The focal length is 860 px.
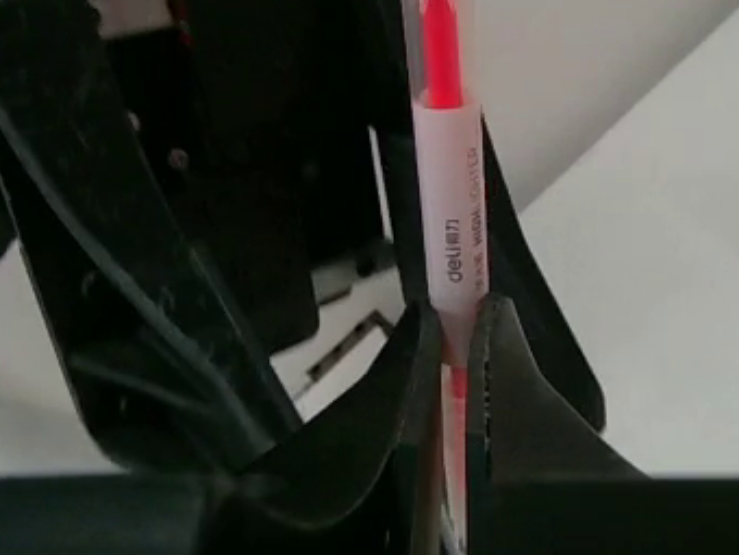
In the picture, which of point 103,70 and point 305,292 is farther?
point 305,292

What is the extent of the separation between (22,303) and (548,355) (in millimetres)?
673

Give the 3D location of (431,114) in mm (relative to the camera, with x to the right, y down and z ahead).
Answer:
(9, -23, 121)

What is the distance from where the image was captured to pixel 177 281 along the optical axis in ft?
0.54

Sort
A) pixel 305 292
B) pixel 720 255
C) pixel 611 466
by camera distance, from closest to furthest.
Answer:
1. pixel 611 466
2. pixel 305 292
3. pixel 720 255

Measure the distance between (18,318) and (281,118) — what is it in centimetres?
63.1

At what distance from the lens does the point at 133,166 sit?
169 mm

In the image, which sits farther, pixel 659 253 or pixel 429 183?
pixel 659 253

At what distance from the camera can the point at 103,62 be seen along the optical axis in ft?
0.55

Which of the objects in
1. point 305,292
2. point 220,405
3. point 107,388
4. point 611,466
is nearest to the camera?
point 611,466

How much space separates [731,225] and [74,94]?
0.50 meters

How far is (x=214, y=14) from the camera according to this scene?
0.619 feet

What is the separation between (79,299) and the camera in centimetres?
19.0

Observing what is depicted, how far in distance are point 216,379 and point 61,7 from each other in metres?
0.07

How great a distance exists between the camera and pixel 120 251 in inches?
6.44

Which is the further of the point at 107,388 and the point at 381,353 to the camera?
the point at 107,388

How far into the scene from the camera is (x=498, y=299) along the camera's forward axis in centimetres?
14.3

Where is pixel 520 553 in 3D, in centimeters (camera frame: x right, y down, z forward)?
(0.6, 1.0, 3.3)

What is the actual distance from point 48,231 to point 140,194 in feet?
0.09

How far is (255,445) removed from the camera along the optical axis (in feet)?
0.51

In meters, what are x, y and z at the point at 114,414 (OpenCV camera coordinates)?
(-0.055, 0.029, 0.200)

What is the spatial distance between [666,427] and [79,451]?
343 mm

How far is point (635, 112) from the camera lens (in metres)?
0.73
